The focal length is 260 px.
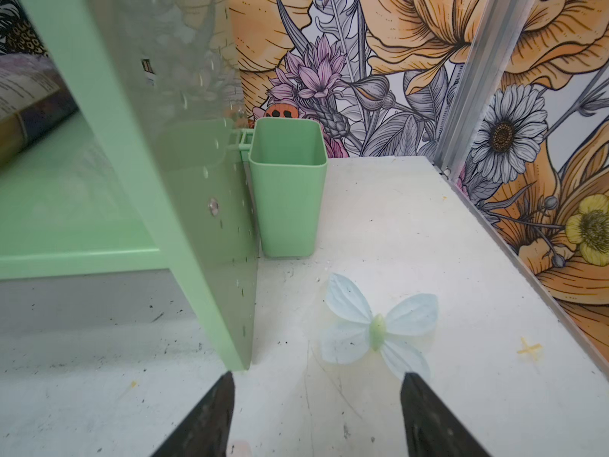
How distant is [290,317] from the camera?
8.61 inches

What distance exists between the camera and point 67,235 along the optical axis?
111 mm

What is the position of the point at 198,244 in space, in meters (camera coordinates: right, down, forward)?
(-0.044, 0.007, 0.109)

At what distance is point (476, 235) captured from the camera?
290 millimetres

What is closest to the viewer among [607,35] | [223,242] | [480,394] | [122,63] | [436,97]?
[122,63]

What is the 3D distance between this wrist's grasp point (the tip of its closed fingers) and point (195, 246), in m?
0.071

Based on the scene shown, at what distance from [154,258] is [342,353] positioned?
15.0 cm

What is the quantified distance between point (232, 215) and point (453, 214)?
28.1cm

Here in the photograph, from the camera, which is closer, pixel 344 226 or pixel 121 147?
pixel 121 147

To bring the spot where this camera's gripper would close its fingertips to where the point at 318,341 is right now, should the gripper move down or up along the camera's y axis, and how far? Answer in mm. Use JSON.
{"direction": "down", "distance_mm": 31}

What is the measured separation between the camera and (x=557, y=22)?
281 millimetres

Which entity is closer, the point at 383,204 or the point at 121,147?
the point at 121,147

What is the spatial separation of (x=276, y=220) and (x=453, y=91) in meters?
0.378

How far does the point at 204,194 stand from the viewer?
0.123 meters

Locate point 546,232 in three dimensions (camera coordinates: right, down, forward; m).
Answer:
(0.302, 0.005, 0.299)

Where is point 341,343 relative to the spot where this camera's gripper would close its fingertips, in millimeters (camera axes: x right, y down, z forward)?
(24, 32, 108)

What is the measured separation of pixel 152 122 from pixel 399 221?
28.1 cm

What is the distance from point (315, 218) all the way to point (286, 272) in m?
0.061

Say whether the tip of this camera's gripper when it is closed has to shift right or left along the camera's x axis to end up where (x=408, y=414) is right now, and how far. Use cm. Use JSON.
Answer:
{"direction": "right", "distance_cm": 2.9}

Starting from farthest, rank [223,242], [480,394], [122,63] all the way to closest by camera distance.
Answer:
[480,394]
[223,242]
[122,63]

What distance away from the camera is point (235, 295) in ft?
0.536

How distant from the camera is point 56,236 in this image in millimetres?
110

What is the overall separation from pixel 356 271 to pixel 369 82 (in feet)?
0.934

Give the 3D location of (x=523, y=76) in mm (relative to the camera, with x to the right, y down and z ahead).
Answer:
(287, -185, 324)

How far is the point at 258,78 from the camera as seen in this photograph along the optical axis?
1.236 feet

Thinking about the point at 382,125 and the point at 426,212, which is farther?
the point at 382,125

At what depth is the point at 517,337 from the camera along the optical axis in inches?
7.94
